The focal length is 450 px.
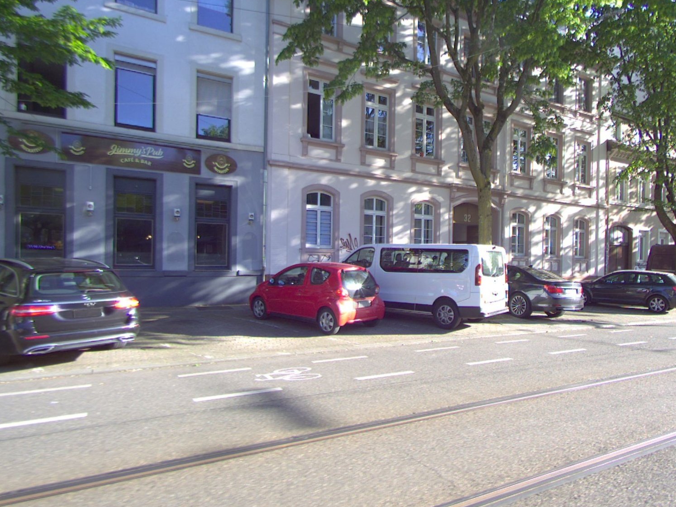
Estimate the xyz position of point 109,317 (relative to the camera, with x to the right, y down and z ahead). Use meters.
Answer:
(-3.38, 0.91, 6.89)

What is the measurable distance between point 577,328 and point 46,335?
10.4 m

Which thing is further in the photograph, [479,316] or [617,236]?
[617,236]

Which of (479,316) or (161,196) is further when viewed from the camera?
(161,196)

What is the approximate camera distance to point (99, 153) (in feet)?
41.1

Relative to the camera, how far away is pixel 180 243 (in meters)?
13.5

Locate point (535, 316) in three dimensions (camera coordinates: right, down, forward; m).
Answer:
(5.46, 1.67, 11.94)

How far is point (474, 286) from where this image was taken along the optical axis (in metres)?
9.94

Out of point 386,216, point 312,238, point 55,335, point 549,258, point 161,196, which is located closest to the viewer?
point 55,335

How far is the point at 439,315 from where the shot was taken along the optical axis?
10.5 meters

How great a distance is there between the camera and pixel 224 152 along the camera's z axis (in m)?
14.0

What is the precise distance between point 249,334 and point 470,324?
5.09 metres

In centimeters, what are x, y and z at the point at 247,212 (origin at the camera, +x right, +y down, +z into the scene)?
(-279, -122, 1415)

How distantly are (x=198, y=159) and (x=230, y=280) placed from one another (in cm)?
360

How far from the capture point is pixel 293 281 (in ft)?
33.6

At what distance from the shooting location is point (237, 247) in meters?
14.2

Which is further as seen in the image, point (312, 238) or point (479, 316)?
point (312, 238)

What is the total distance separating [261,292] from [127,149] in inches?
223

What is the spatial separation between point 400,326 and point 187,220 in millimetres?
7281

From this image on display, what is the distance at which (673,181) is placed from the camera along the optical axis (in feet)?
50.3

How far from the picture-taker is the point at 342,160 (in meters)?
15.8

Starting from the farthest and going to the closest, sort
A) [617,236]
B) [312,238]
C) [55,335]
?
[617,236]
[312,238]
[55,335]

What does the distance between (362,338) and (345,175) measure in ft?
27.7
